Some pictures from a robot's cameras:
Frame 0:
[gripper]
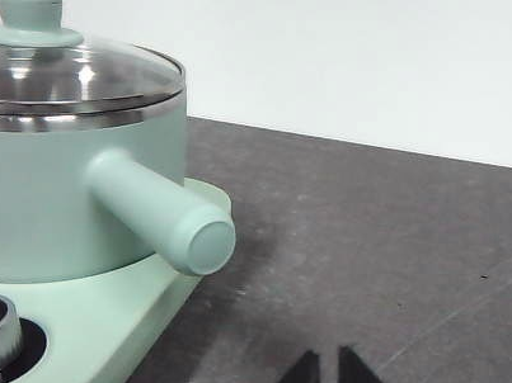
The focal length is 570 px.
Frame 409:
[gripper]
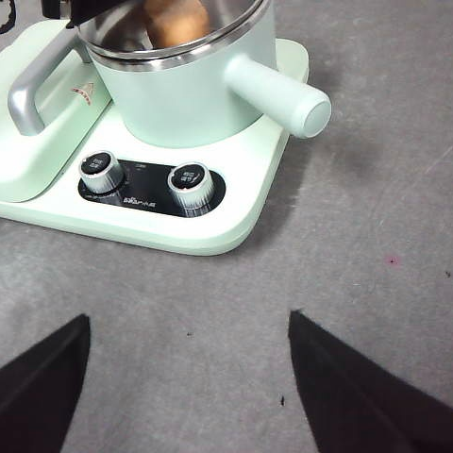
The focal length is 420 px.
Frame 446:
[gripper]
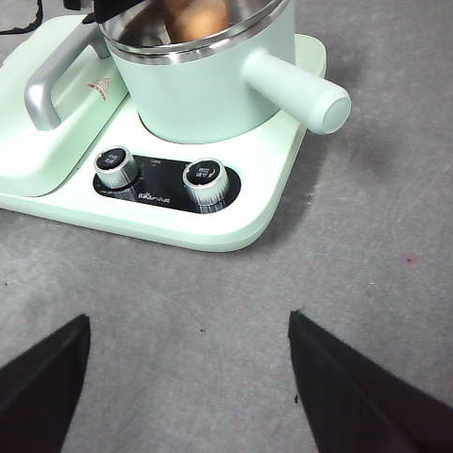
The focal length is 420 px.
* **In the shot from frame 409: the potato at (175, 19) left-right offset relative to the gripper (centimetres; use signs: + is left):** +1.0
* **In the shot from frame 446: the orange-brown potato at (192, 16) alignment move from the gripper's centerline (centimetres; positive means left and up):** [-0.5, +10.4]
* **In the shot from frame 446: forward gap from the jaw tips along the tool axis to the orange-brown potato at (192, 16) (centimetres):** 27.8
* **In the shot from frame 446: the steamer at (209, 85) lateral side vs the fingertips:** right
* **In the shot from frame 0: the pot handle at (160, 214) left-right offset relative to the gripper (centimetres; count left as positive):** +7.0
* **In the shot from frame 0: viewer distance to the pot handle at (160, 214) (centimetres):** 24.1
